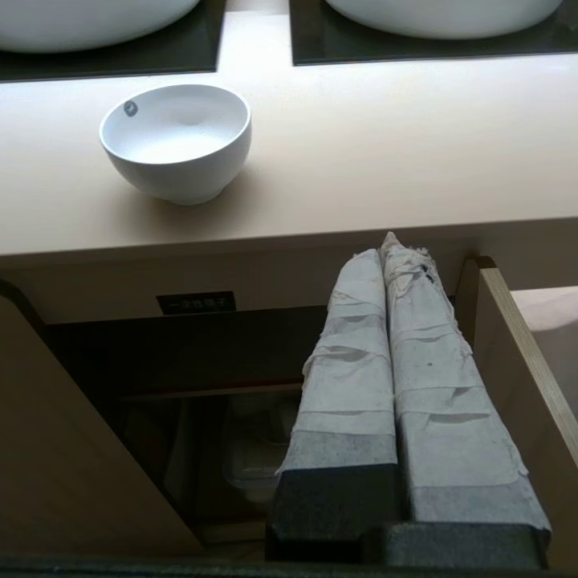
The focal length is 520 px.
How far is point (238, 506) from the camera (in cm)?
103.3
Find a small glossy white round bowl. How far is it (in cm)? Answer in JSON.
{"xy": [176, 135], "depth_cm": 44.5}
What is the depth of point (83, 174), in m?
0.44
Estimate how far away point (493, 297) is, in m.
0.42
